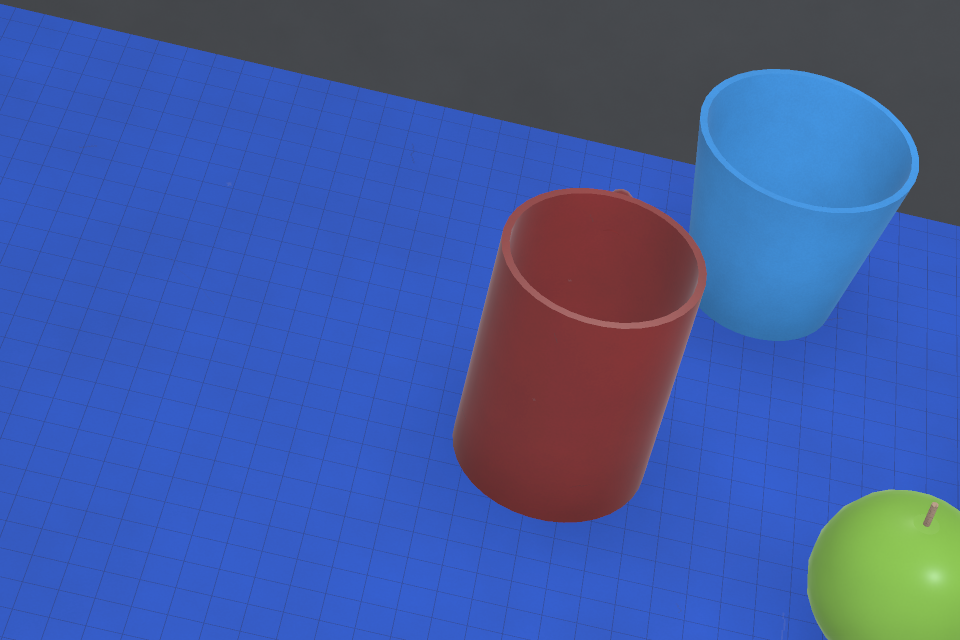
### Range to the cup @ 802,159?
107.3 cm

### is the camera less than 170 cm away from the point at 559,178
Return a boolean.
true

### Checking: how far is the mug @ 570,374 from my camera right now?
90.6 cm

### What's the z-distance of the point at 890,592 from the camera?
88.7 cm

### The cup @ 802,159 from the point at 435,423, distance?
20.7 cm

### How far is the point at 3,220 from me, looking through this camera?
102.2 cm

